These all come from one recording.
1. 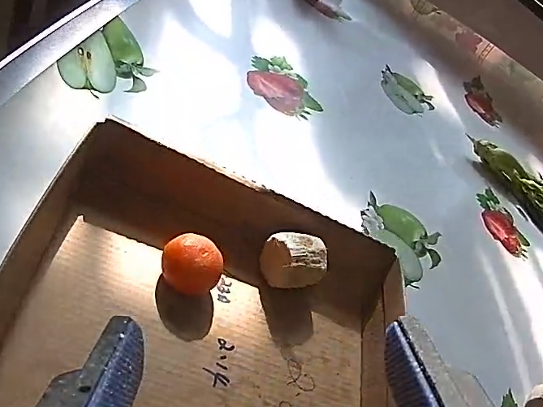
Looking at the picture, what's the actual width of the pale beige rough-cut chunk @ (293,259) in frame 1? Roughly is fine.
About 4 cm

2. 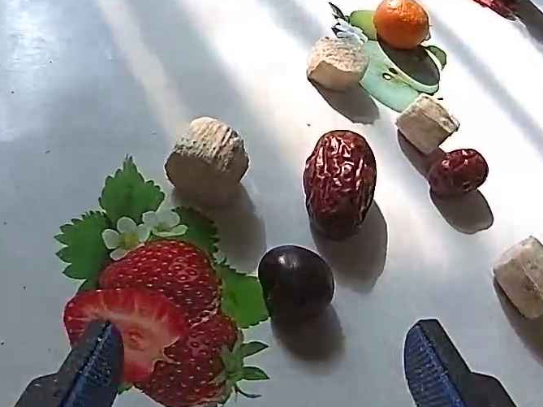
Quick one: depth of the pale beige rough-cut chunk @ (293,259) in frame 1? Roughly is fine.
About 27 cm

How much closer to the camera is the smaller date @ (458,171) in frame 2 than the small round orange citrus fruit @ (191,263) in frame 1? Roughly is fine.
4 cm

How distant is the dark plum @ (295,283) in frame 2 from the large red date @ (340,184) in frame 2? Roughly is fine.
About 4 cm

